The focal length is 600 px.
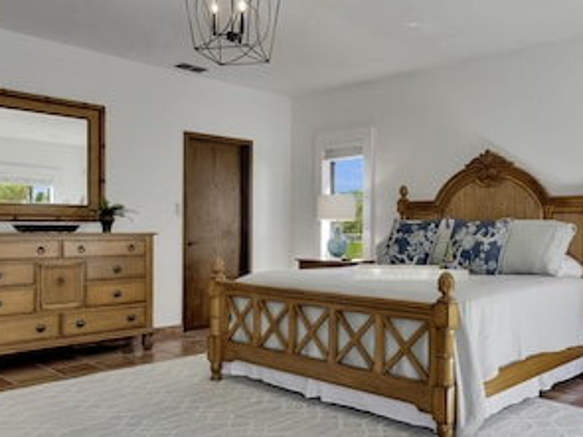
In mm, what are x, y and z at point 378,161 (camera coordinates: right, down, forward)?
(911, -584, 6039)

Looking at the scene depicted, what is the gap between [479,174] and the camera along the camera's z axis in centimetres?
500

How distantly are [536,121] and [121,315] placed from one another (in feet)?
12.4

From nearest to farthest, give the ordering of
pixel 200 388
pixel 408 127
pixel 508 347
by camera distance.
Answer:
pixel 508 347 < pixel 200 388 < pixel 408 127

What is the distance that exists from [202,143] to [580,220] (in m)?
3.83

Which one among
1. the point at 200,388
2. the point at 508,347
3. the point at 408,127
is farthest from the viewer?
the point at 408,127

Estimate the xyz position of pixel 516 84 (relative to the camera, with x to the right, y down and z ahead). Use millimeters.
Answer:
(1911, -1137, 4830)

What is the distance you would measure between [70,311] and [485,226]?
3271 mm

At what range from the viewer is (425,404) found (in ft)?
9.57

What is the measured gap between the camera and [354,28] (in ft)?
15.0

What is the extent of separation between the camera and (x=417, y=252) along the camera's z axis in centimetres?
476

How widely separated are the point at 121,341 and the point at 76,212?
46.8 inches

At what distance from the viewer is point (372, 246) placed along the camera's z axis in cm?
609

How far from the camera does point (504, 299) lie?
10.4 feet

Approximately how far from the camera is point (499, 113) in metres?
4.96

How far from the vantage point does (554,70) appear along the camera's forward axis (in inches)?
180

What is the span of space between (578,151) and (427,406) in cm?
262

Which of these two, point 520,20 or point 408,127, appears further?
point 408,127

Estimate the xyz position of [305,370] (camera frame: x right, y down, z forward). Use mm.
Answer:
(101, 921, 3621)

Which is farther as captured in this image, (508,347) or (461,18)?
(461,18)

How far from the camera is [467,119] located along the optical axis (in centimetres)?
521

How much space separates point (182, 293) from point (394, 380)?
3498mm

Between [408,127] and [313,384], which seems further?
[408,127]
